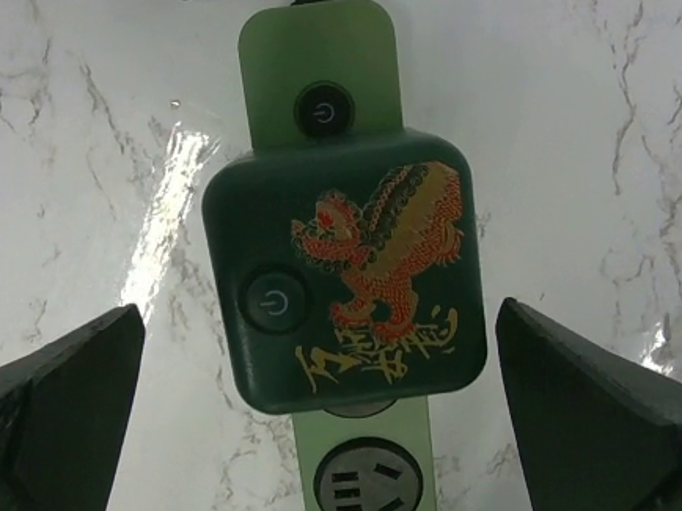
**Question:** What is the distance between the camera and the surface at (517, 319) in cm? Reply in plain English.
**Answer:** The camera is 13.6 centimeters from the surface at (517, 319).

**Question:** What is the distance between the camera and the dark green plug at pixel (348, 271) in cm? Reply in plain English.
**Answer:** The camera is 12.9 centimeters from the dark green plug at pixel (348, 271).

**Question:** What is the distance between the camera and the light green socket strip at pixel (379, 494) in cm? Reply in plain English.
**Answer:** The camera is 20.9 centimeters from the light green socket strip at pixel (379, 494).

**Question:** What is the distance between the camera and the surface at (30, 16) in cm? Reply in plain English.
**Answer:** The camera is 19.9 centimeters from the surface at (30, 16).

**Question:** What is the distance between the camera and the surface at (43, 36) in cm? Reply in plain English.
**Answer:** The camera is 20.1 centimeters from the surface at (43, 36).

